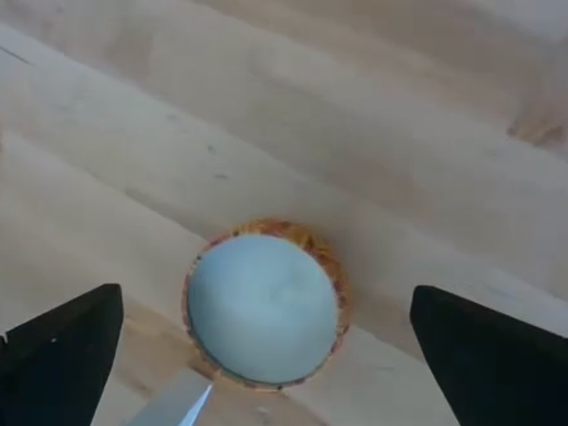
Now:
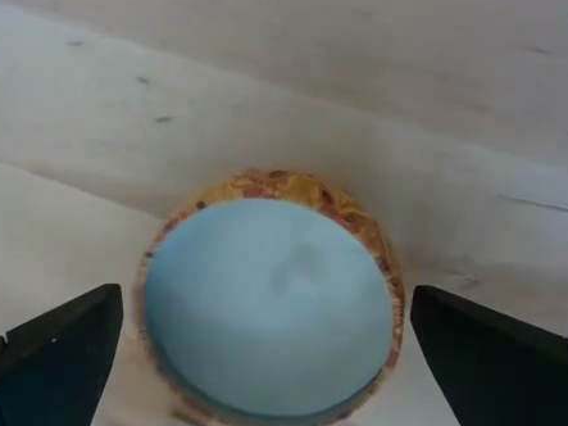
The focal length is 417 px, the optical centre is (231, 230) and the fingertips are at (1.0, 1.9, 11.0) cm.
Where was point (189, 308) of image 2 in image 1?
[217, 297]
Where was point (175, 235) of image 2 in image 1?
[216, 249]
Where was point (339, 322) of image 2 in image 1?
[306, 321]
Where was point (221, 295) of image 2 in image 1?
[238, 293]
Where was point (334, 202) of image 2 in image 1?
[314, 246]
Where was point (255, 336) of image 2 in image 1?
[254, 322]
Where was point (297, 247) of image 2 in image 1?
[289, 271]
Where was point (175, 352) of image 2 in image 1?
[200, 327]
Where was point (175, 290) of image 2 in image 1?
[207, 286]
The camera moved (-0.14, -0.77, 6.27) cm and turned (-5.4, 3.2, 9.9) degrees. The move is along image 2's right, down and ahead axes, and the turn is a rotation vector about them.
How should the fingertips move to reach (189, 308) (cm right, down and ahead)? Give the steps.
In image 1: (217, 297)
Lens distortion: small
With the camera's turn undone = (217, 297) rotated by (5.4, -3.2, -9.9) degrees = (202, 261)
Shift in y = 261 − 308 = -47 px
Pixels from centre = 261 − 230 = 31 px
Depth = (focal length × move down − pixels from centre × move ahead) ÷ shift = (417 × (-0.77) − 31 × 6.27) ÷ (-47) = (-321.09 − 194.37) ÷ (-47) = -515.46 ÷ (-47) = 11.0 cm
Right of the camera = (x − centre x) × depth ÷ focal length = (189 − 231) × 11.0 ÷ 417 = -1.1 cm
Down from the camera = (y − centre y) × depth ÷ focal length = (308 − 230) × 11.0 ÷ 417 = 2.1 cm
Offset = (right, down, depth) − fingertips = (-1.1, 2.1, 11.0) − (1.0, 1.9, 11.0) = (-2.1, 0.2, 0.0) cm
Would closing now pinch that exact spot? maybe
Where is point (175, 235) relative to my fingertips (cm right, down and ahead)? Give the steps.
In image 1: (216, 249)
Lens distortion: small
With the camera's turn undone = (216, 249) rotated by (5.4, -3.2, -9.9) degrees = (193, 214)
Shift in y = 214 − 235 = -21 px
Pixels from centre = 214 − 230 = -16 px
Depth = (focal length × move down − pixels from centre × move ahead) ÷ shift = (417 × (-0.77) − (-16) × 6.27) ÷ (-21) = (-321.09 − (-100.32)) ÷ (-21) = -220.77 ÷ (-21) = 10.5 cm
Right of the camera = (x − centre x) × depth ÷ focal length = (175 − 231) × 10.5 ÷ 417 = -1.4 cm
Down from the camera = (y − centre y) × depth ÷ focal length = (235 − 230) × 10.5 ÷ 417 = 0.1 cm
Offset = (right, down, depth) − fingertips = (-1.4, 0.1, 10.5) − (1.0, 1.9, 11.0) = (-2.4, -1.8, -0.5) cm
Would closing now pinch that exact spot? no
